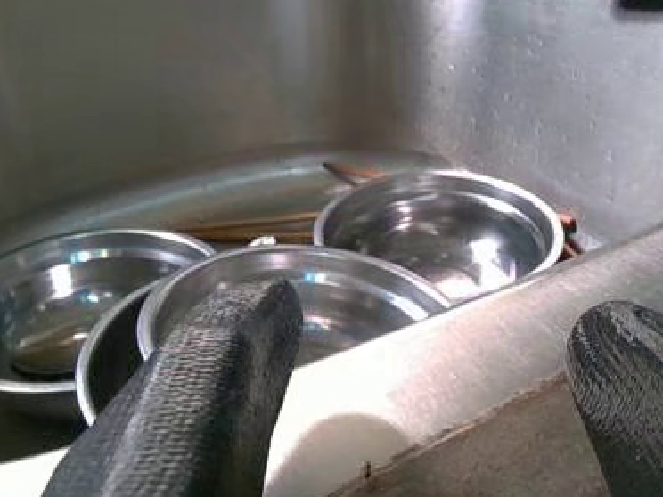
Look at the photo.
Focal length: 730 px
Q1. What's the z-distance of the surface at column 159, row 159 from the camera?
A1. Close to 56.2 cm.

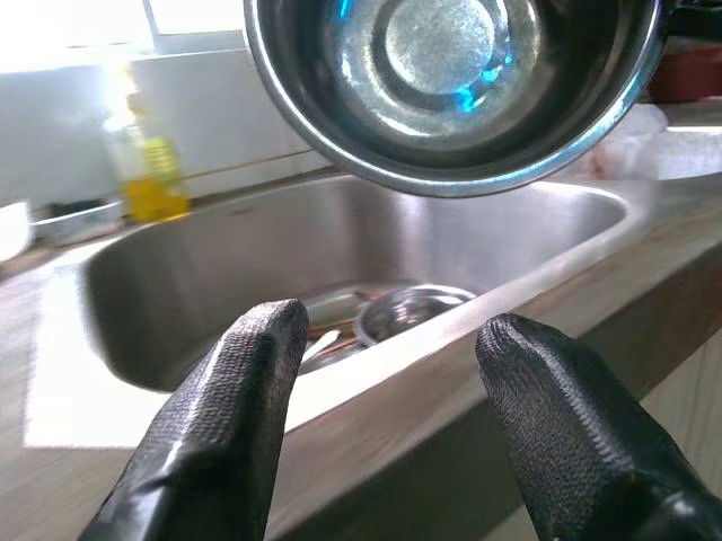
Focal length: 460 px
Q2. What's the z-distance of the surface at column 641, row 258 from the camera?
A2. Close to 27.0 cm.

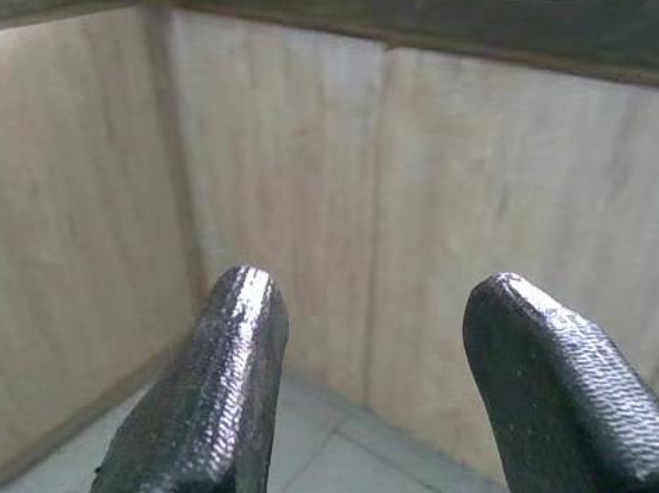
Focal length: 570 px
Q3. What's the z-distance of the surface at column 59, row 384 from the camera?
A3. Close to 96.2 cm.

